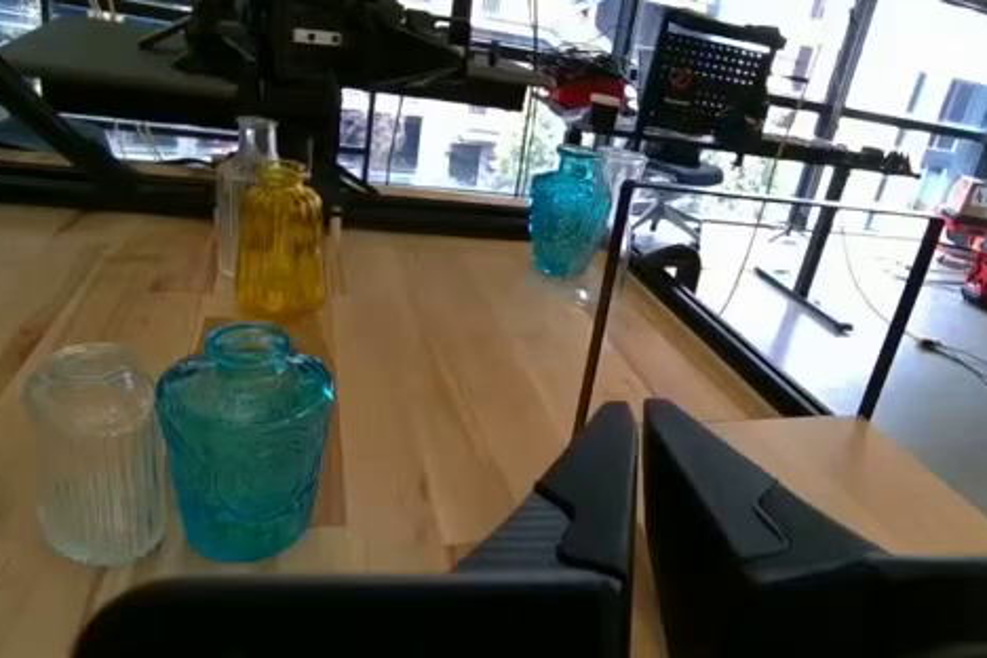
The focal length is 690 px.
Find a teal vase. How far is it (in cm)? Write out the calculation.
Pixel: (570, 192)
Opposite edges: (570, 146), (570, 277)
Size in pixels = 277 - 146 = 131 px
Physical size ≈ 13.0 cm
Depth = focal length · physical size / size in pixels = 690 · 13.0 / 131 = 68.5 cm
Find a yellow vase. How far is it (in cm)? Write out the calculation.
Pixel: (279, 262)
Opposite edges: (241, 239), (323, 239)
Size in pixels = 323 - 241 = 82 px
Physical size ≈ 5.6 cm
Depth = focal length · physical size / size in pixels = 690 · 5.6 / 82 = 47.1 cm
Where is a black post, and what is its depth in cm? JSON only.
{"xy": [893, 330], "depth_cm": 42.3}
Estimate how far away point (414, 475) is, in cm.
37.7
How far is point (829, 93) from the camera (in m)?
4.311
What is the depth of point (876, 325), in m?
3.379
